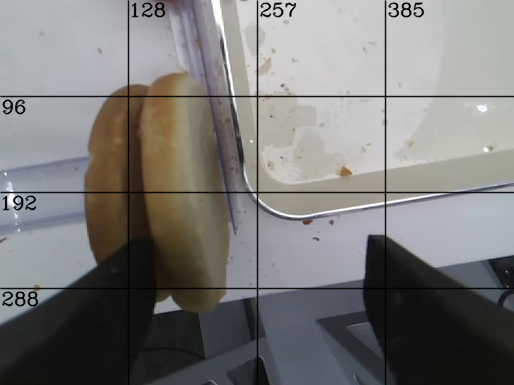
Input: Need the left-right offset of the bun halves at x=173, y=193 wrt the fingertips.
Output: 3cm left
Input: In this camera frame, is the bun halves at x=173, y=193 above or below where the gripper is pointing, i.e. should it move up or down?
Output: up
